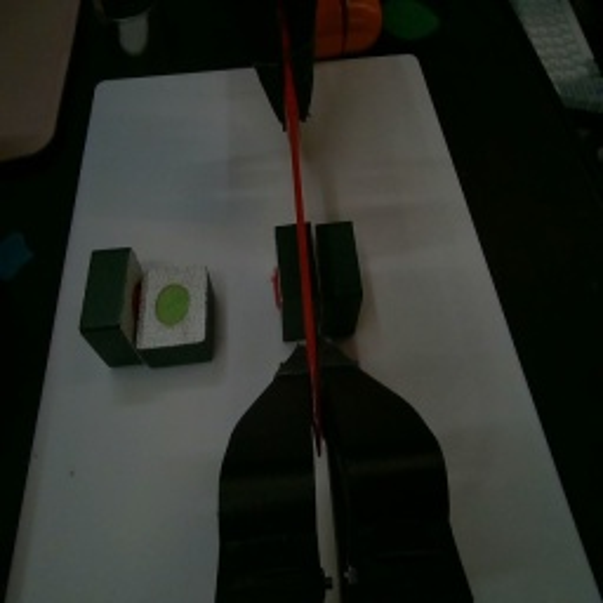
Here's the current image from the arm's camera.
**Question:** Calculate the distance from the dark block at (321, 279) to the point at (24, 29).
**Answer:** 28.3 cm.

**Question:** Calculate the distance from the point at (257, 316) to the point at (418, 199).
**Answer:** 10.9 cm.

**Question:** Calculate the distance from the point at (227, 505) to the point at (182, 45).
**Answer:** 26.9 cm.

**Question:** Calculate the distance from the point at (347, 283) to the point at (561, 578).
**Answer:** 11.7 cm.

